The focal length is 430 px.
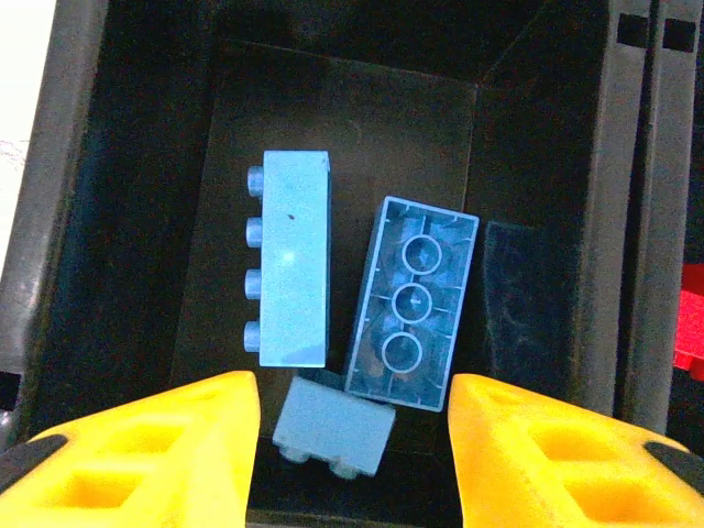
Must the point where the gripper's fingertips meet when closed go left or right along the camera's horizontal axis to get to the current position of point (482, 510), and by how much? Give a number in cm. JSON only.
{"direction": "right", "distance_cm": 2.2}

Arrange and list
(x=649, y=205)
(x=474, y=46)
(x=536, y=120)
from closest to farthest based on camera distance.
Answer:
(x=649, y=205), (x=536, y=120), (x=474, y=46)

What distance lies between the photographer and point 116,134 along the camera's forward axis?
9.1 centimetres

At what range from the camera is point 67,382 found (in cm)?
8.6

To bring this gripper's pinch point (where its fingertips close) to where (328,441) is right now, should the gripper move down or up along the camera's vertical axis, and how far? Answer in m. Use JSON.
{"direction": "down", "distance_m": 0.022}

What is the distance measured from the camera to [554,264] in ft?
0.32

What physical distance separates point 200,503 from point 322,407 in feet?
0.21

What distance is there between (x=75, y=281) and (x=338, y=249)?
0.293 feet

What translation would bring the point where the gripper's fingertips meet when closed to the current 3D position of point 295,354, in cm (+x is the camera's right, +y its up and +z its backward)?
(-1.7, 0.3, -2.8)

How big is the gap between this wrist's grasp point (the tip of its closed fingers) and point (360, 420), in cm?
3.4

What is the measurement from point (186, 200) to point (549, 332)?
114mm

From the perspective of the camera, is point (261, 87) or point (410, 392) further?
point (261, 87)

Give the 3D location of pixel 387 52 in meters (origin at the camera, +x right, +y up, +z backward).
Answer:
(0.013, 0.075, -0.153)

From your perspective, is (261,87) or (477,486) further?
(261,87)

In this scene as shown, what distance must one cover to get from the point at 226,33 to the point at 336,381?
12.8 centimetres

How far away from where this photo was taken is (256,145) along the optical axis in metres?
0.16

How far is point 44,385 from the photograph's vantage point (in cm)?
8.0

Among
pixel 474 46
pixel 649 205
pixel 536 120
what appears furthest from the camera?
pixel 474 46

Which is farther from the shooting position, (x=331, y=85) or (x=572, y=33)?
(x=331, y=85)

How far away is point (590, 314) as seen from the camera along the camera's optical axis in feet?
0.28

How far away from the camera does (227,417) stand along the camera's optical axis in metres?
0.07

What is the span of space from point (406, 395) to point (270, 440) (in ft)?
0.17

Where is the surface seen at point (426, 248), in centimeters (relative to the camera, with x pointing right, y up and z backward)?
(2.4, 0.4, -13.7)

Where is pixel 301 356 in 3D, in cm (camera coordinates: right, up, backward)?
(-1.4, -2.7, -12.4)

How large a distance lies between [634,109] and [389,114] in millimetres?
89

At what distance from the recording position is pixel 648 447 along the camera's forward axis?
0.06 m

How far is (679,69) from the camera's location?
0.09m
